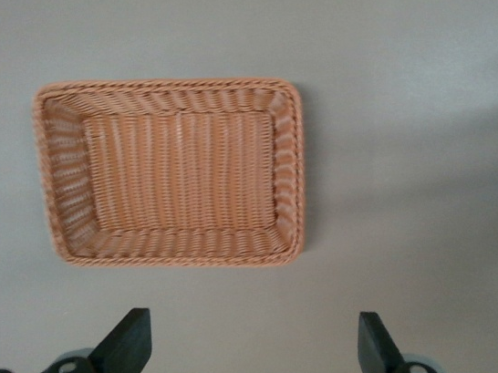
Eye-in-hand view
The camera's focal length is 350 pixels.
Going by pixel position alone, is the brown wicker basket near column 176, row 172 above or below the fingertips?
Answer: above
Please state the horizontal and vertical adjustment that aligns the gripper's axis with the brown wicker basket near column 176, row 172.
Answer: left by 13.9 centimetres and up by 6.7 centimetres
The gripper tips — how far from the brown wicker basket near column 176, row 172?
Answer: 39.3 centimetres
